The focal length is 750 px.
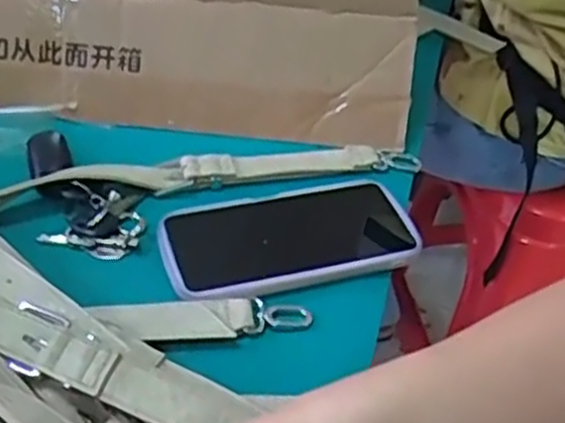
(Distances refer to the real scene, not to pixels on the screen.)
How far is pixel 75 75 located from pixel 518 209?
23.62 inches

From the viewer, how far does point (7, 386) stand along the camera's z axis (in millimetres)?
363

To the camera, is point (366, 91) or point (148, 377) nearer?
point (148, 377)

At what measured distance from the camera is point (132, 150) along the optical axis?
61.3 cm

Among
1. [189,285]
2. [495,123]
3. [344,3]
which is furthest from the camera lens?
[495,123]

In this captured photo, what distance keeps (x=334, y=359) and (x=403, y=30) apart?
28.3 cm

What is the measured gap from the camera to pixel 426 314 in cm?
148.1

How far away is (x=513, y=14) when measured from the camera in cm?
83.4

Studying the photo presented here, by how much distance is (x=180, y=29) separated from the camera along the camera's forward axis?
1.976 feet

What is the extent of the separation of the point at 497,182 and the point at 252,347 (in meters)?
0.609

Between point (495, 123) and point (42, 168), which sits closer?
point (42, 168)

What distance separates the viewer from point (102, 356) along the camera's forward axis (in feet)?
1.208

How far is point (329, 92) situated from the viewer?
623 mm

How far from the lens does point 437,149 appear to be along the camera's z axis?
964 millimetres

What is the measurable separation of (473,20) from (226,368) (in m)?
0.691

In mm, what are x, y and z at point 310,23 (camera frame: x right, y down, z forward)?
(22, -152, 608)

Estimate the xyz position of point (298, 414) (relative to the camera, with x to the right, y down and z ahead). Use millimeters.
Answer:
(5, 66, 244)

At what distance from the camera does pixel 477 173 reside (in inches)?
38.10

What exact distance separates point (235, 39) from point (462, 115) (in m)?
0.432

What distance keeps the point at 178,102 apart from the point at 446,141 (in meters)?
0.440

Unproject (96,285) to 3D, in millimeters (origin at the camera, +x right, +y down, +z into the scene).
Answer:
(-122, 49, 494)

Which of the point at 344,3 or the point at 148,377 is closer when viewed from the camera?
the point at 148,377

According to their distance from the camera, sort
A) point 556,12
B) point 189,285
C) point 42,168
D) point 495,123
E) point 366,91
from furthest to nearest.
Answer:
point 495,123 → point 556,12 → point 366,91 → point 42,168 → point 189,285
